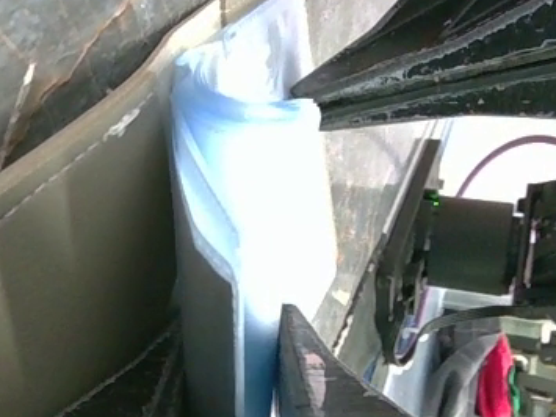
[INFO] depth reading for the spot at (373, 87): 16.4 cm
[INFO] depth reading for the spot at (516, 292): 42.6 cm
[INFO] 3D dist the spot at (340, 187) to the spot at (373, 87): 11.7 cm
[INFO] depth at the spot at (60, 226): 10.0 cm
